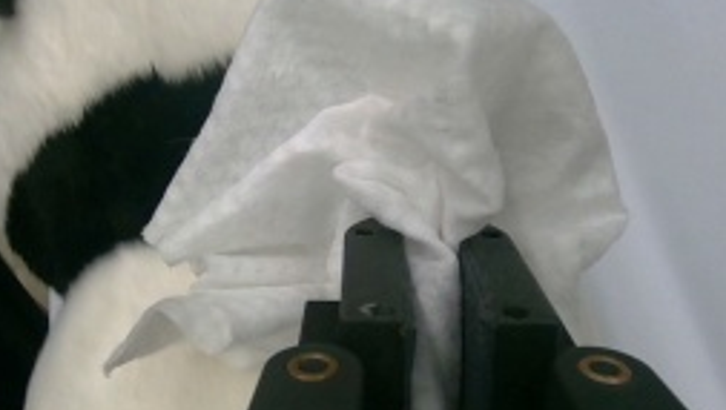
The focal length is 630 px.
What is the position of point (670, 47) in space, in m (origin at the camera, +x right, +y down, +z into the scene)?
(0.131, -0.067, 0.268)

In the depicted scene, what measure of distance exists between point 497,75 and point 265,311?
52mm

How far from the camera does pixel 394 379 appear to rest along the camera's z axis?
0.074 metres

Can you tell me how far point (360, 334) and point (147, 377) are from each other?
0.181 ft

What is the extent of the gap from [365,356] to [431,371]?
0.018m

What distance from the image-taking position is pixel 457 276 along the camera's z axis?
0.093m

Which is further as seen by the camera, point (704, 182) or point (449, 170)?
point (704, 182)

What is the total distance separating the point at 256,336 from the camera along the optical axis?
0.332 feet

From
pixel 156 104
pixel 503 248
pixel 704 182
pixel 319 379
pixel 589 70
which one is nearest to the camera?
pixel 319 379

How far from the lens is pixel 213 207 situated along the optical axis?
104mm

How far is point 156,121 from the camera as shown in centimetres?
14.1

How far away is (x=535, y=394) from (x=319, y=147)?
47mm

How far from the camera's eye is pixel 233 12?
132 millimetres

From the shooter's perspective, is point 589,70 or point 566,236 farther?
point 589,70

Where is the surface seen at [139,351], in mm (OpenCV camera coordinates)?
(-39, 25, 107)

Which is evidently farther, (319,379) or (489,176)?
(489,176)

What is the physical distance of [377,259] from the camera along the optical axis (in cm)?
8.8

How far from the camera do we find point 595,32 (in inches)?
10.77

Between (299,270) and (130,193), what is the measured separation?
0.191ft

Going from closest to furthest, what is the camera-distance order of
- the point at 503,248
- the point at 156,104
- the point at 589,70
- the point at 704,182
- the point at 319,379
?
the point at 319,379
the point at 503,248
the point at 156,104
the point at 704,182
the point at 589,70

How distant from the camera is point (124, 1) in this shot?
0.487ft

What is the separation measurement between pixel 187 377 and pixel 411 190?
5.0 cm

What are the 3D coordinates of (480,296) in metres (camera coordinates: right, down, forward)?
(0.015, 0.012, 0.079)
